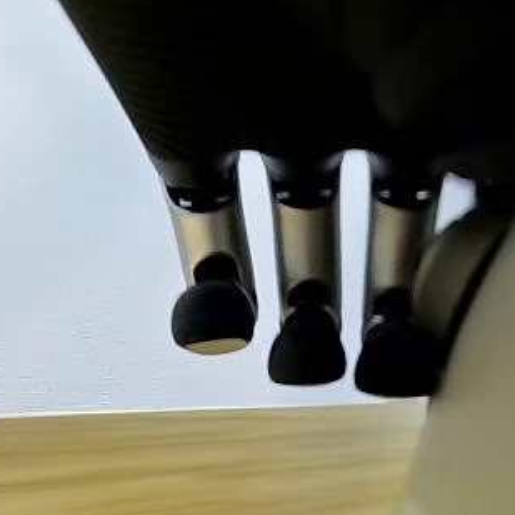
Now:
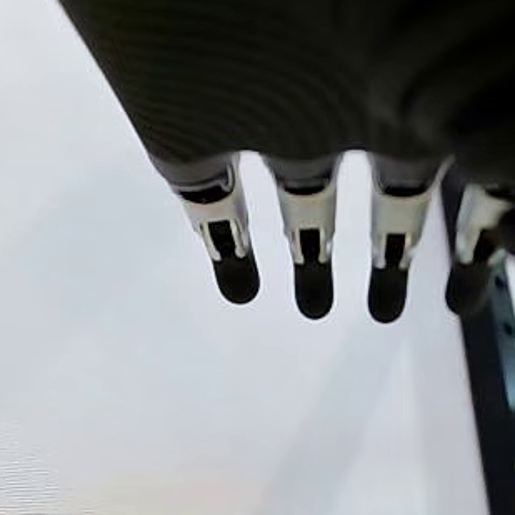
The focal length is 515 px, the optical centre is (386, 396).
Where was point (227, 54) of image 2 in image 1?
on the gripper
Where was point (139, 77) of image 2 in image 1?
on the gripper
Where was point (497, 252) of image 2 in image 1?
on the gripper
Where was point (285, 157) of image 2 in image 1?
on the gripper
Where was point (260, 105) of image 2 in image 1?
on the gripper
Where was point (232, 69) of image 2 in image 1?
on the gripper
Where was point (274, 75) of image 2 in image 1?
on the gripper
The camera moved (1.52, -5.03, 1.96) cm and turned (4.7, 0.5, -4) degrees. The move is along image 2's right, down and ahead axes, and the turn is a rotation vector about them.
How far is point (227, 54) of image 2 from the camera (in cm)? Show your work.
Match in image 1: it moves with the camera, so can't triangulate
Depth by eye ≈ 5.8 cm
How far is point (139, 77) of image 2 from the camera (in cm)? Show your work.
Match in image 1: it moves with the camera, so can't triangulate
Depth by eye ≈ 6.2 cm
